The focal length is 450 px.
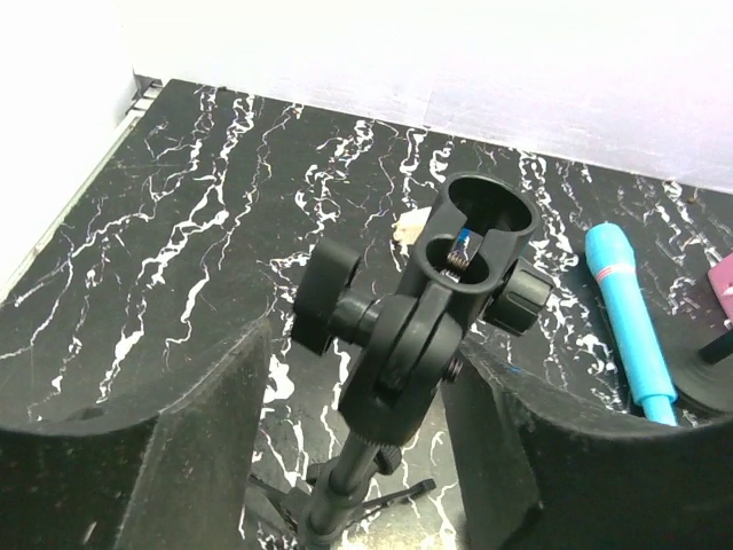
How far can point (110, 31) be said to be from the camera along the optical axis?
0.541m

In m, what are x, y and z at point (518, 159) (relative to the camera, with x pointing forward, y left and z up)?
(0.621, -0.223, 0.165)

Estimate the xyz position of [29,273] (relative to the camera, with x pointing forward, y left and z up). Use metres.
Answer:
(0.387, 0.287, 0.005)

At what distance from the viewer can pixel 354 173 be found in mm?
544

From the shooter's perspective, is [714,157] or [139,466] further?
[714,157]

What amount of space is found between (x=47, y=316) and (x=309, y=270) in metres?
0.368

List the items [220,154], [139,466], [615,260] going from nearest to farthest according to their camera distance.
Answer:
1. [139,466]
2. [615,260]
3. [220,154]

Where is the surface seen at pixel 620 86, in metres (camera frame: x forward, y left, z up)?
(0.565, -0.334, 0.245)

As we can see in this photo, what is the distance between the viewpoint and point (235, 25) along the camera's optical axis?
555 millimetres

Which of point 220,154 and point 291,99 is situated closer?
point 220,154

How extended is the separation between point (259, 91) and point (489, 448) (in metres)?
0.626

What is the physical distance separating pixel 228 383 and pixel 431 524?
10.81 inches

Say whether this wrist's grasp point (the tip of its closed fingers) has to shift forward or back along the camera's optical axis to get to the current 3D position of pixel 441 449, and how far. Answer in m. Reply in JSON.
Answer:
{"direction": "forward", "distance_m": 0.199}

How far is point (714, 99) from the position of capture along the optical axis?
0.564 meters

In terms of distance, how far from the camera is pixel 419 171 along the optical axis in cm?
56.8

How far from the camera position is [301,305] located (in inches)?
3.66

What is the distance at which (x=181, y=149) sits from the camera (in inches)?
20.53

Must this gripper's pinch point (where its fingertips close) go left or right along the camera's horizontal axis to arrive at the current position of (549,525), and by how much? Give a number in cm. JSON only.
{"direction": "right", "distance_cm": 3.1}

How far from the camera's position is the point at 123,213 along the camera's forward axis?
0.447 meters

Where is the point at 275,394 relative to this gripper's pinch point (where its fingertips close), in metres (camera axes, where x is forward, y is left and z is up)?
(0.205, 0.063, -0.073)

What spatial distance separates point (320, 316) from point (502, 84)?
0.584m

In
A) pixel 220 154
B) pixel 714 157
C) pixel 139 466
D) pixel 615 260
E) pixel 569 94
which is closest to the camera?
pixel 139 466

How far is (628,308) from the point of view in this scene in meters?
0.430

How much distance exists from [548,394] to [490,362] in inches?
0.81

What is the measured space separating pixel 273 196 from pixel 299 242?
73 millimetres

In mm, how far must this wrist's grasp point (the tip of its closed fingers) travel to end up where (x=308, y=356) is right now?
239

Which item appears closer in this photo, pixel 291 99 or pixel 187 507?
pixel 187 507
